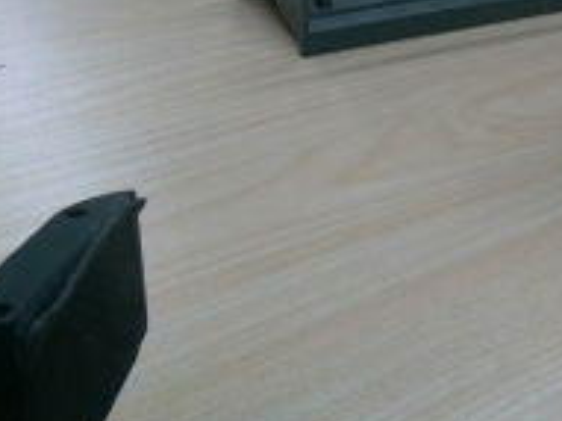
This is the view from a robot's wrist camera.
**The spot at pixel x=389, y=254 is how far from the camera?
[a] 13.1 centimetres
[b] 8.3 centimetres
[c] 32.9 centimetres
[d] 20.8 centimetres**
[d]

**The spot at pixel x=80, y=48: less than 10 centimetres from camera?
[a] Yes
[b] No**
[b]

**I need to know which of the spot at pixel x=416, y=25 and the spot at pixel x=475, y=357 is farther from the camera.
[a] the spot at pixel x=475, y=357
[b] the spot at pixel x=416, y=25**
[b]

**Give the depth of the spot at pixel x=233, y=242 relative to the camera.
[a] 10.8 centimetres
[b] 29.9 centimetres
[c] 15.2 centimetres
[d] 21.3 centimetres**
[d]

